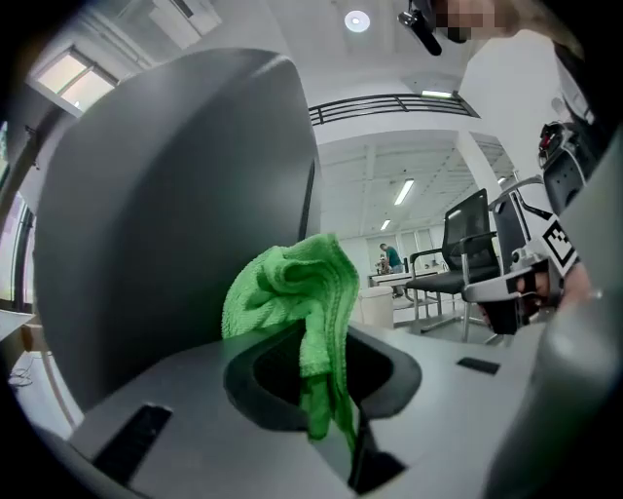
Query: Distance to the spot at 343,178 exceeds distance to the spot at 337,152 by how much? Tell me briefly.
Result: Roughly 0.75 m farther from the camera.
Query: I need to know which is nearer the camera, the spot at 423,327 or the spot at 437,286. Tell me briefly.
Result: Pretty sure it's the spot at 437,286.
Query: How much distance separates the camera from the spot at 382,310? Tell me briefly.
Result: 1.06 m from the camera.
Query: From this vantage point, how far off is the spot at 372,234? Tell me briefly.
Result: The spot at 372,234 sits about 5.77 m away.
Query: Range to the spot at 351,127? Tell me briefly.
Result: It's about 1.80 m away.
